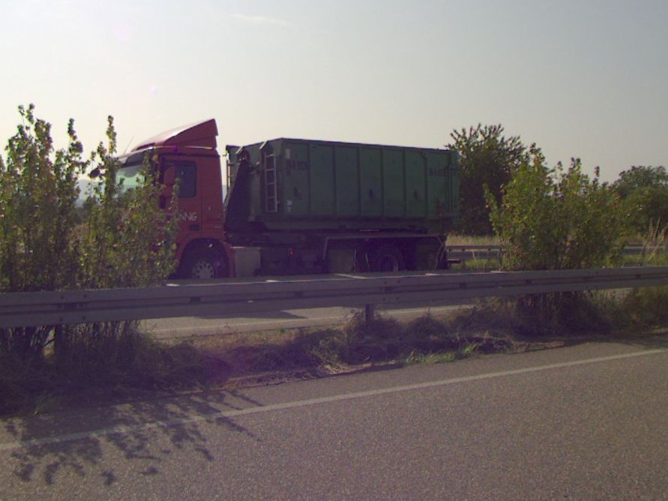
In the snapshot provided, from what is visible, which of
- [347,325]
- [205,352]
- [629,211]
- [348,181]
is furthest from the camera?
[348,181]

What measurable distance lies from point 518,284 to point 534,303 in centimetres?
62

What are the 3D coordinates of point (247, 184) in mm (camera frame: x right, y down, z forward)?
(-1854, -1341, 15628)

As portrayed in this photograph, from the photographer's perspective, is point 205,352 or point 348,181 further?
point 348,181

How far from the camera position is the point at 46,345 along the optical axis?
6.67m

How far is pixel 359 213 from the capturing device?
60.8ft

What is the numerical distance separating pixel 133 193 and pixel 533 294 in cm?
654

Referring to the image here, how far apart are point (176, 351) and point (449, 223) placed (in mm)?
14197

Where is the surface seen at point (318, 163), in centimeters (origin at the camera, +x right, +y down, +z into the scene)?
(-40, -197, 1745)

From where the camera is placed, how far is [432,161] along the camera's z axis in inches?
765

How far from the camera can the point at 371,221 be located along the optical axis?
1875 centimetres

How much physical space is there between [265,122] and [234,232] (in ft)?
8.04

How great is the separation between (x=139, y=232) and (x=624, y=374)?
4.73 m

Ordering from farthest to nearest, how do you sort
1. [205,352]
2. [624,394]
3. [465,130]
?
[465,130] → [205,352] → [624,394]

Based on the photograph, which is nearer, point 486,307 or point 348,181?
point 486,307

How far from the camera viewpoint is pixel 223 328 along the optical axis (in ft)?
28.2

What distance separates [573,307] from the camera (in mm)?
11610

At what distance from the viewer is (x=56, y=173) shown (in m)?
6.34

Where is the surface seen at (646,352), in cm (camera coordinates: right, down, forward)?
(319, 101, 853)

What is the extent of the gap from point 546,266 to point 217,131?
8.04 metres

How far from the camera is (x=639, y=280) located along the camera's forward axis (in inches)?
516

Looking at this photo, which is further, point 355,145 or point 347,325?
point 355,145

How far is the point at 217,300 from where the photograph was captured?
7562 mm
